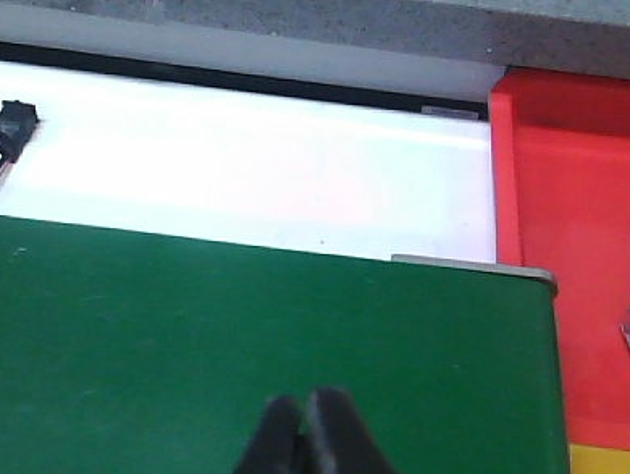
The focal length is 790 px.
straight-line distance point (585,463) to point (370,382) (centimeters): 12
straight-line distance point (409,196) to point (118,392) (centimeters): 23
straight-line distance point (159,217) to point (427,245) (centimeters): 16
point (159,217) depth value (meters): 0.47
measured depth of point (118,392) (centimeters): 33
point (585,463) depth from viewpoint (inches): 15
